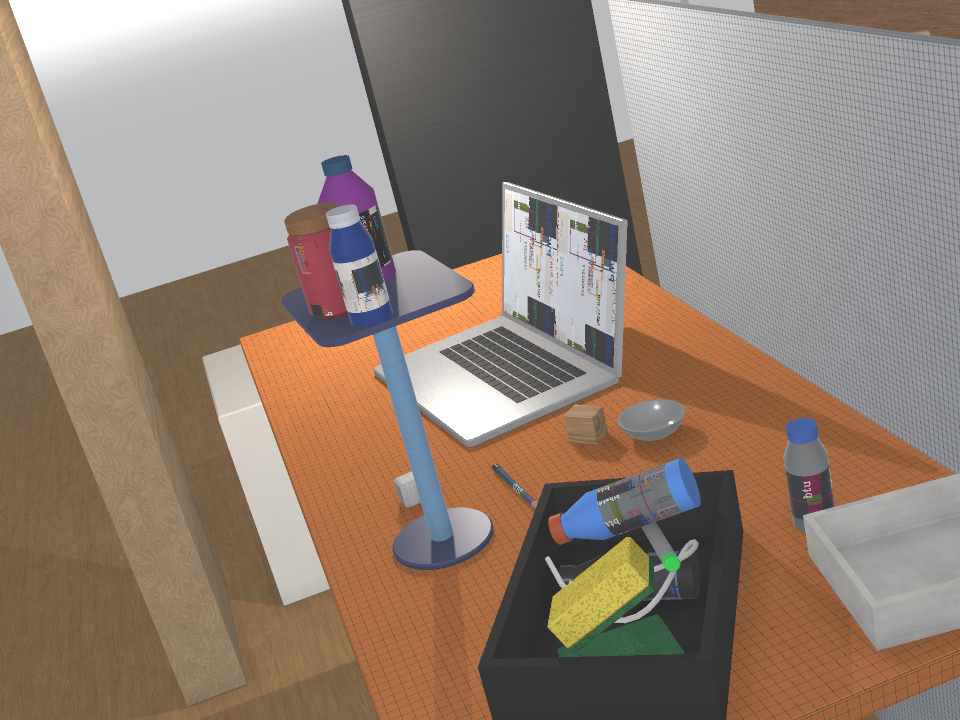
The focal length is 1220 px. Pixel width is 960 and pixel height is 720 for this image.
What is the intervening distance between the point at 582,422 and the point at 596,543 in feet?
0.775

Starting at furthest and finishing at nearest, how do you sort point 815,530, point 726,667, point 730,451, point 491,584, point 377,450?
1. point 377,450
2. point 730,451
3. point 491,584
4. point 815,530
5. point 726,667

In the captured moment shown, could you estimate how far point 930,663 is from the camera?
1040 mm

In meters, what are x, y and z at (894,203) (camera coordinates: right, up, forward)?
(0.517, 0.195, 1.526)

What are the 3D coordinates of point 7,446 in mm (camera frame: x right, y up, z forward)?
(-1593, -292, 4126)

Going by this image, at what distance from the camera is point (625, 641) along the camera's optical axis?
1114 millimetres

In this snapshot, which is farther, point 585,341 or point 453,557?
point 585,341

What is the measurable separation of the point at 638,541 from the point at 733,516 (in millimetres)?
126

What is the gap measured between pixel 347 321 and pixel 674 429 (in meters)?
0.471

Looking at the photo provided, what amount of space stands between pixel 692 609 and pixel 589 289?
0.623 meters

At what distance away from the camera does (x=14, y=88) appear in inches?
81.82

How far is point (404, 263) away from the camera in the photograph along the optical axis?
1.339m

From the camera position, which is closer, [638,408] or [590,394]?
[638,408]

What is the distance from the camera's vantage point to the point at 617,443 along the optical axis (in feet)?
4.962

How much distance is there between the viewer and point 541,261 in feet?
5.947

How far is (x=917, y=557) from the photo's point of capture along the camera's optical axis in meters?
1.167

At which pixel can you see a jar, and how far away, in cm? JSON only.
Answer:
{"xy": [315, 260], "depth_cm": 119.8}

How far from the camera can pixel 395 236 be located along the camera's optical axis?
531.7cm
